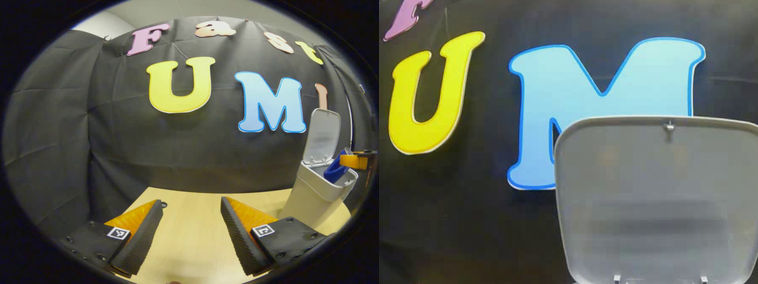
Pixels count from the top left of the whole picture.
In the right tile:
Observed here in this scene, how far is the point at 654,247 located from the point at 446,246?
1.732ft

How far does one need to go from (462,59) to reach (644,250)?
538 mm

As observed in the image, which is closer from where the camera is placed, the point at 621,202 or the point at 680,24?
the point at 621,202

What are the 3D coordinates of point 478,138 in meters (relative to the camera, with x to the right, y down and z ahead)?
(-0.177, -0.018, 0.510)

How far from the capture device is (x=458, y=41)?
538 millimetres

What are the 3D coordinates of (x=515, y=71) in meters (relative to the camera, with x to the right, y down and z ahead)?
(-0.105, -0.155, 0.489)

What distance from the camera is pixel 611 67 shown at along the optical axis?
1.434 feet

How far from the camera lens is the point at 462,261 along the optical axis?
535mm

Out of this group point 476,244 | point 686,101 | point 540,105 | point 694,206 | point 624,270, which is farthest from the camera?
point 476,244

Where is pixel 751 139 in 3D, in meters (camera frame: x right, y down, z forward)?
(0.136, -0.010, 0.171)

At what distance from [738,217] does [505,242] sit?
1.447ft

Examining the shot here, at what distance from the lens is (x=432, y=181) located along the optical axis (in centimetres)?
54.9

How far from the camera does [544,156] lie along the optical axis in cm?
45.8

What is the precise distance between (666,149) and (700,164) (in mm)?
29

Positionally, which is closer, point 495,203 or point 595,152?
point 595,152

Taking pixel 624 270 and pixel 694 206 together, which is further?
pixel 624 270

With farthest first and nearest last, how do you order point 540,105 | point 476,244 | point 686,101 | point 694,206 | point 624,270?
point 476,244, point 540,105, point 686,101, point 624,270, point 694,206

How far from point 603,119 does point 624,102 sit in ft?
0.75

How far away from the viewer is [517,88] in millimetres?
487

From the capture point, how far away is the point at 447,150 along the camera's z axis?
53.5 centimetres

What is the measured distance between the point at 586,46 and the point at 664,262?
1.342ft

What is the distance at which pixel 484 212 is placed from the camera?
0.51 metres

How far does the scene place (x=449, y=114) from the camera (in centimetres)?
51.1
